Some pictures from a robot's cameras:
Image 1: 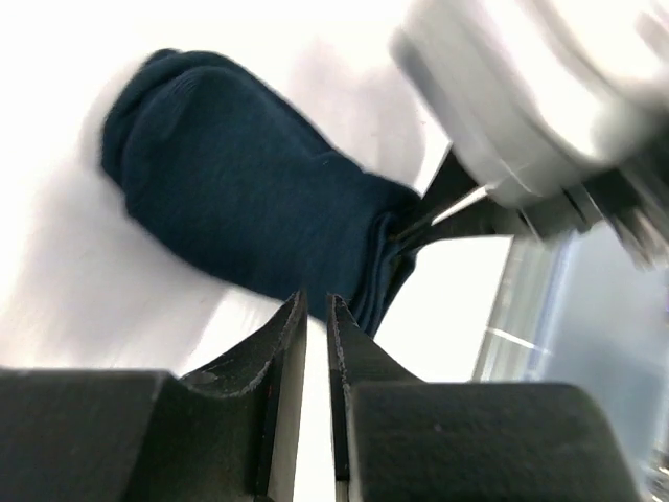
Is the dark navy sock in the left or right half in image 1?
Left.
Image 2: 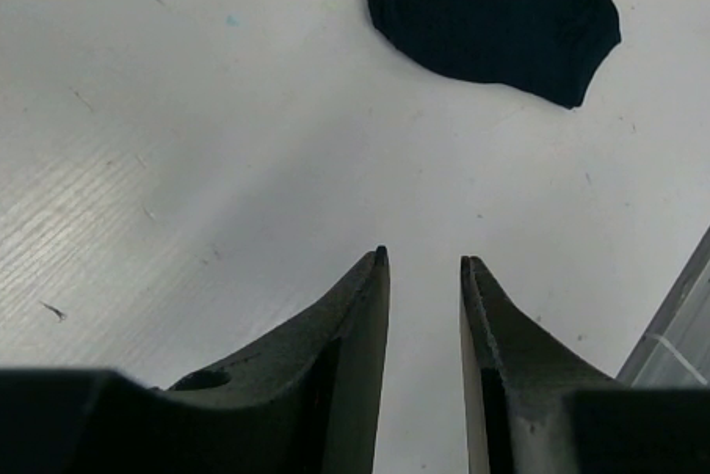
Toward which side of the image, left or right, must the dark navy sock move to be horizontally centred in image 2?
Left.
